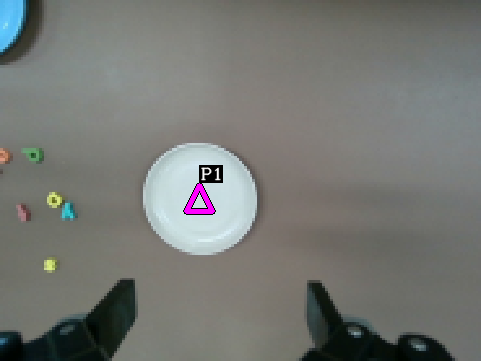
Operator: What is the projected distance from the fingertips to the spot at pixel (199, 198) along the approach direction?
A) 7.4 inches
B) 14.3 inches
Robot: B)
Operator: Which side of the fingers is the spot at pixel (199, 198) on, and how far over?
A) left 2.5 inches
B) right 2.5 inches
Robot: A)
